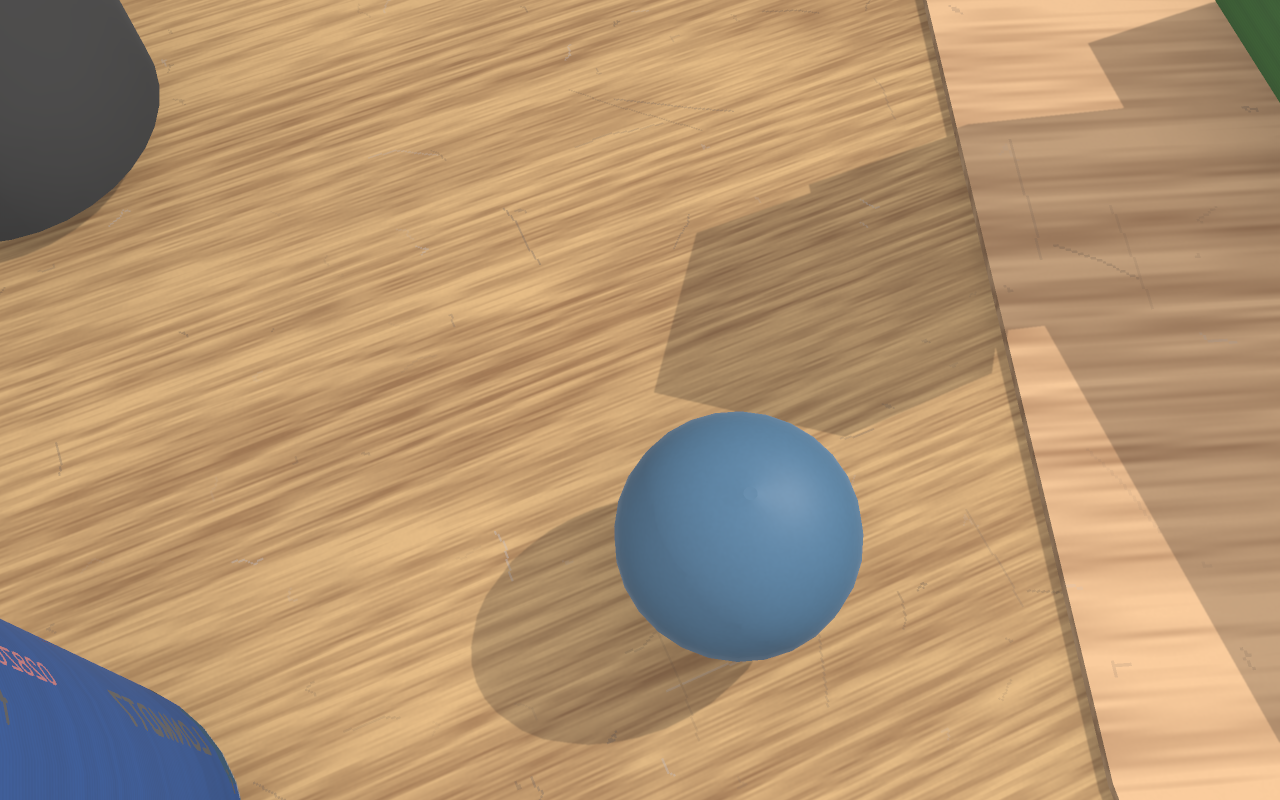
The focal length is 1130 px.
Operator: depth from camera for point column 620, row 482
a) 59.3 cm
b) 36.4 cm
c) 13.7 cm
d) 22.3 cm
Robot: d
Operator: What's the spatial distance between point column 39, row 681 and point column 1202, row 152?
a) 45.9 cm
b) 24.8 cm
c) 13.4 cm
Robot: b
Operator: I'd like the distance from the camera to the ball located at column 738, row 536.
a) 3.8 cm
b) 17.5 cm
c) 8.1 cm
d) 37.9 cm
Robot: b
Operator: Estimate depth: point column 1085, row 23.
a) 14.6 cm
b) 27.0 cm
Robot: b
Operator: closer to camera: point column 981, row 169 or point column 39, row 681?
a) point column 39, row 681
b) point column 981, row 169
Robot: a
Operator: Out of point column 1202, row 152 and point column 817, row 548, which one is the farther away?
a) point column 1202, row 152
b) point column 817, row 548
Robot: a
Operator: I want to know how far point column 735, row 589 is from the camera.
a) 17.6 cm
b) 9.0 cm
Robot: a
